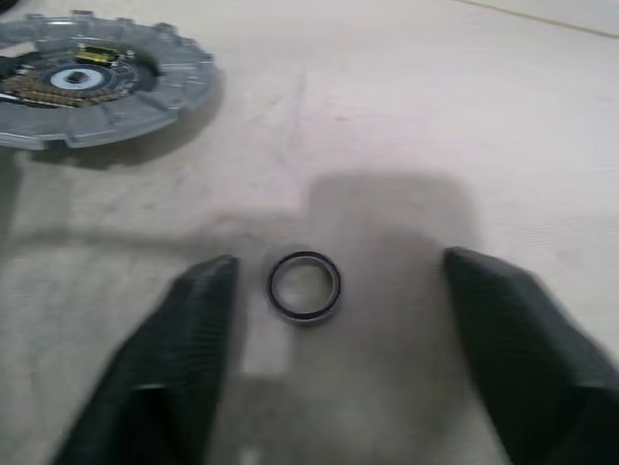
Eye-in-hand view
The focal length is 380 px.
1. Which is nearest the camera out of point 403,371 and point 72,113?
Point 403,371.
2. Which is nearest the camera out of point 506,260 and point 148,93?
Point 506,260.
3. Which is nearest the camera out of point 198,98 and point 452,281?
Point 452,281.
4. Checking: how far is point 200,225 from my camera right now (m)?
0.11 m.
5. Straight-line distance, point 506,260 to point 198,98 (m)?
0.11 m.
